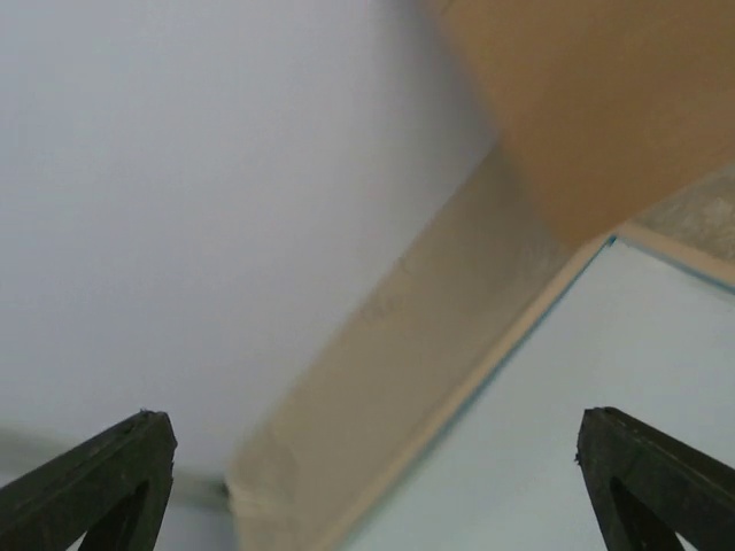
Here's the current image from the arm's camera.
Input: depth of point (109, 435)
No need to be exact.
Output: Approximately 78 mm
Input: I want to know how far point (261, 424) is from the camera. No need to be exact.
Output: Approximately 601 mm
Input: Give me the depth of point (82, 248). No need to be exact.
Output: Approximately 421 mm
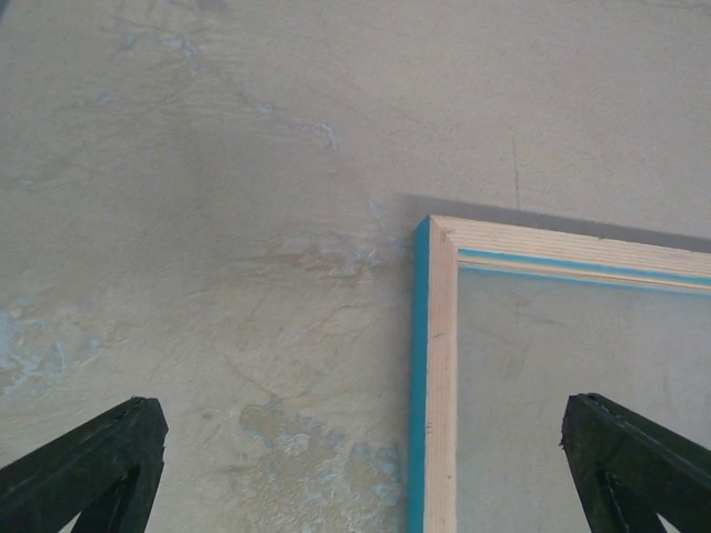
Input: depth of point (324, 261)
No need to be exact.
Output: Approximately 207 mm
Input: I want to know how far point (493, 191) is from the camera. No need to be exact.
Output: Approximately 235 mm
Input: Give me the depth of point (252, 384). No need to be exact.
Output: Approximately 187 mm
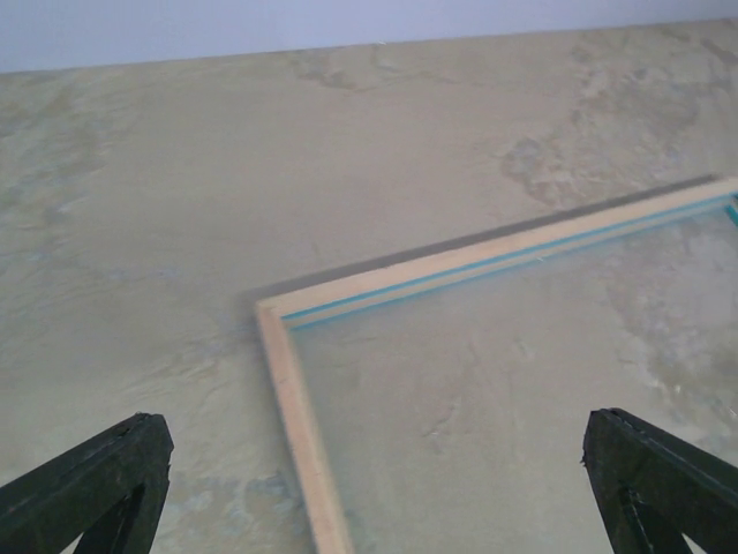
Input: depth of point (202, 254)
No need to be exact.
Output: Approximately 324 mm
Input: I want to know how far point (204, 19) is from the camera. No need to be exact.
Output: Approximately 384 mm
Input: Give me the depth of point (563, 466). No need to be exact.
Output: Approximately 285 mm
